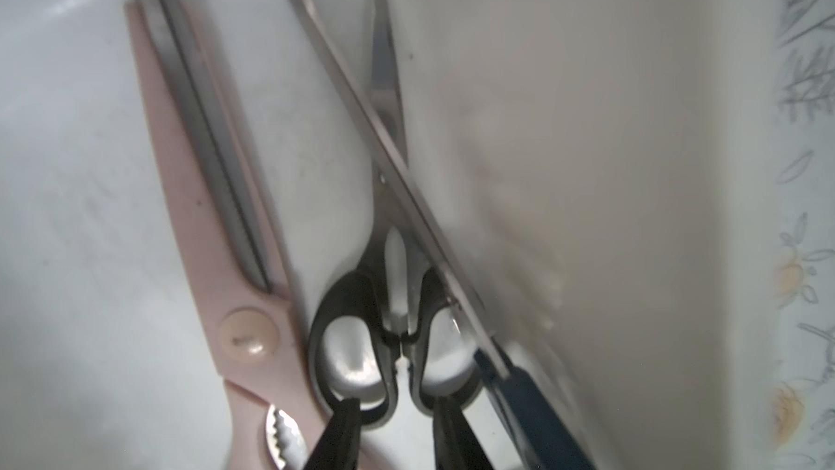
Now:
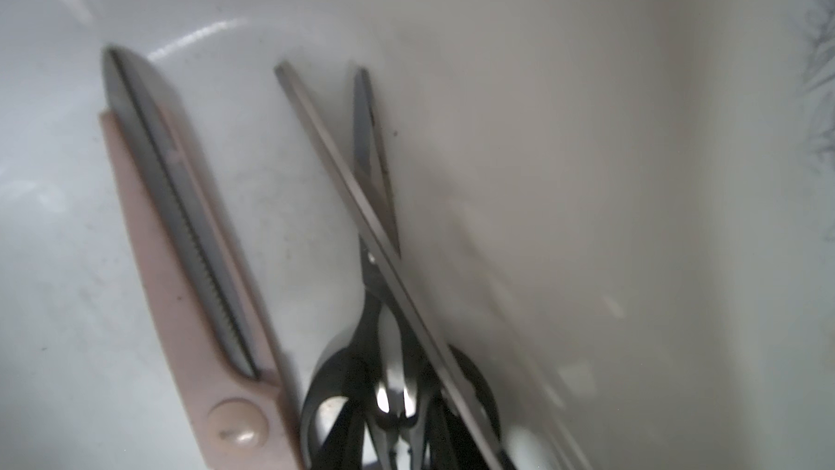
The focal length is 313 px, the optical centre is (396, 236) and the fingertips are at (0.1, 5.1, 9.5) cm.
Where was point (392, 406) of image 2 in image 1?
[395, 327]
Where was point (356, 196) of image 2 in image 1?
[369, 115]
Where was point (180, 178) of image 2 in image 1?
[203, 81]
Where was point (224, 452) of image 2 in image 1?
[235, 359]
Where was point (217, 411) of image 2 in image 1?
[230, 318]
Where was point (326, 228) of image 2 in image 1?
[340, 149]
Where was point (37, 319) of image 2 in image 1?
[43, 229]
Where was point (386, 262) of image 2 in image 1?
[397, 178]
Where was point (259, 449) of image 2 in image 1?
[269, 358]
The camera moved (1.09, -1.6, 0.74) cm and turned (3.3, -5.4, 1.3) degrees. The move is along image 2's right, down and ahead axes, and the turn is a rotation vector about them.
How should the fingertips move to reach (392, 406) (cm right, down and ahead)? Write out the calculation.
Same point in image 1: (395, 327)
Lens distortion: small
Corrected for the turn = (395, 327) rotated by (-3.3, 5.4, -1.3) degrees = (427, 347)
Parallax in y = 347 - 406 = -59 px
Pixels from centre = 347 - 236 = 111 px
Depth = (focal length * move down - pixels from centre * move ahead) / parallax = (313 * (-1.6) - 111 * 0.74) / (-59) = (-500.8 - 82.14) / (-59) = -582.94 / (-59) = 9.9 cm
Right of the camera: about -0.1 cm
Down from the camera: about 5.0 cm
From the fingertips = (right, down, depth) - fingertips = (-0.1, 5.0, 9.9) - (0.1, 5.1, 9.5) = (-0.2, -0.1, 0.4) cm
Is that point where the fingertips would close? yes
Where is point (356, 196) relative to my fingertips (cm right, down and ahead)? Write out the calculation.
Same point in image 1: (369, 115)
Lens distortion: small, but non-square pixels can throw off triangulation
Depth: about 8.0 cm
Right of the camera = (x - centre x) * depth / focal length = (356 - 396) * 8.0 / 313 = -1.0 cm
Down from the camera = (y - centre y) * depth / focal length = (196 - 236) * 8.0 / 313 = -1.0 cm
From the fingertips = (right, down, depth) - fingertips = (-1.0, -1.0, 8.0) - (0.1, 5.1, 9.5) = (-1.1, -6.1, -1.5) cm
Is that point where the fingertips would close? no
